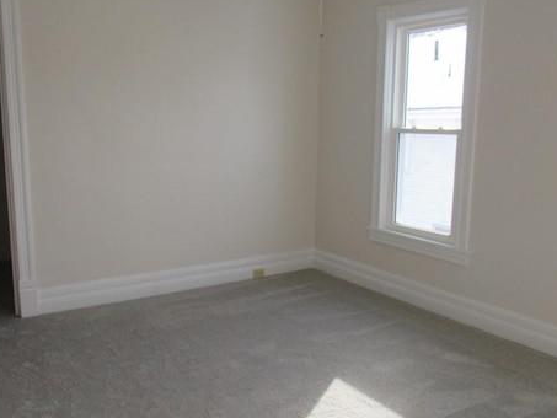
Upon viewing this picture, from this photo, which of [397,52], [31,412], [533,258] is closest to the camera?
[31,412]

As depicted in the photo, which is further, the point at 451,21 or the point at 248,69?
the point at 248,69

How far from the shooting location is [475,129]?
156 inches

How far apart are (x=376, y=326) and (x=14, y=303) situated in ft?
8.80

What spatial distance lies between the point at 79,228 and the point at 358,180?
2.28 metres

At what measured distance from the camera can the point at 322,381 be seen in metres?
3.28

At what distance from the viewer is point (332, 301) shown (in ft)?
15.1

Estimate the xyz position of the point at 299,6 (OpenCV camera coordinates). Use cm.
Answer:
(18, -174, 511)

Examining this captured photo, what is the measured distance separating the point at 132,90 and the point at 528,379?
3.26 meters

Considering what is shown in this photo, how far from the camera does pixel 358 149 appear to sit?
4952mm

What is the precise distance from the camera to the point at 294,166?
533 centimetres

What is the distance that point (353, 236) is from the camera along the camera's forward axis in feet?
16.7

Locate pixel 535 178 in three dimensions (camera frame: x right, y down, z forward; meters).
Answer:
(1.56, -0.18, 3.65)

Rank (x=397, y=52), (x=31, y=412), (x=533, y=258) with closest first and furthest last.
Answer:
(x=31, y=412), (x=533, y=258), (x=397, y=52)

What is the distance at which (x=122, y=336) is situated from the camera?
3.85 meters

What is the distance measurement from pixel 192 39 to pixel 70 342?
243 centimetres

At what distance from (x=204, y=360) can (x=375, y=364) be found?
1020mm

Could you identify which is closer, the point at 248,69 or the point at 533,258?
the point at 533,258

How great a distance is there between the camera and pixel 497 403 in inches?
119

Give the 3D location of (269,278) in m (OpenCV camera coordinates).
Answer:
(-0.08, 0.62, 5.22)

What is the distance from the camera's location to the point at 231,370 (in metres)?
3.39

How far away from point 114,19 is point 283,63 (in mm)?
1504

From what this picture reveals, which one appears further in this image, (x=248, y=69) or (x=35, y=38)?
(x=248, y=69)
